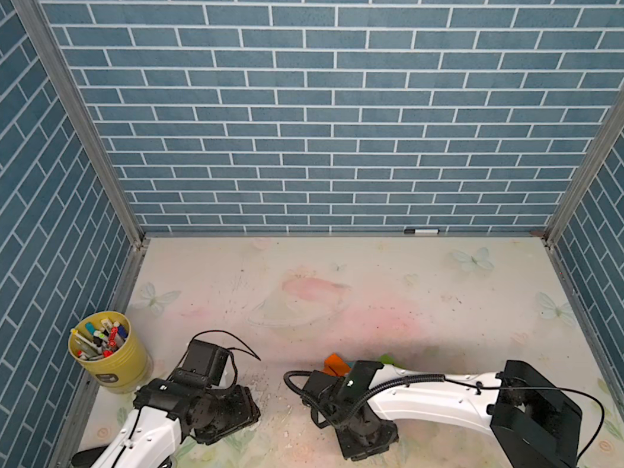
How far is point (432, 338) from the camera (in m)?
1.021
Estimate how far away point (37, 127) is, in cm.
85.5
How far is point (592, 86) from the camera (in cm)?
94.6
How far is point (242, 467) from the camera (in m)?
0.838
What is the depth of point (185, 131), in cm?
102.0
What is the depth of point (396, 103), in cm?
96.6
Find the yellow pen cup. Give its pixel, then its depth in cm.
(105, 344), 90.0 cm
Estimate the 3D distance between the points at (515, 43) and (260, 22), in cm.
50.8
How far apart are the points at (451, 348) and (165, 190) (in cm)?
82.7
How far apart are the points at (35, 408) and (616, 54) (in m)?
1.355
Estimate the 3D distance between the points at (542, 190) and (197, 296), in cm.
94.7
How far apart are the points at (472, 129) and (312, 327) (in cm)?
59.8
